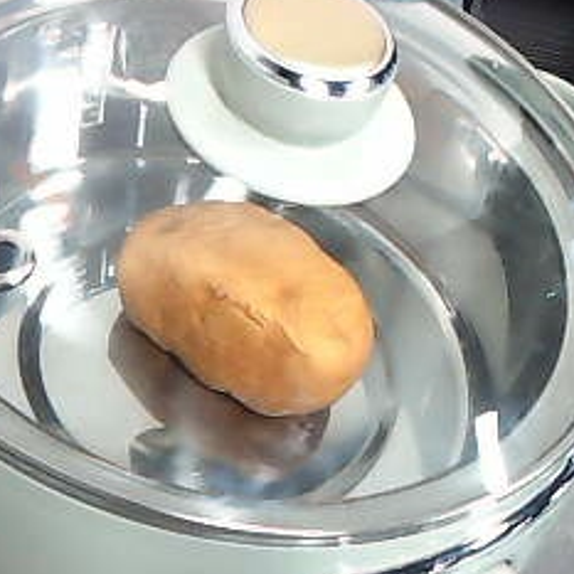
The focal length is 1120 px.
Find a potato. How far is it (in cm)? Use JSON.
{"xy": [222, 282], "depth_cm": 36.4}
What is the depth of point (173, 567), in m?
0.283
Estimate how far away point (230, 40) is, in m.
0.290
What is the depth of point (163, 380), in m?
0.412
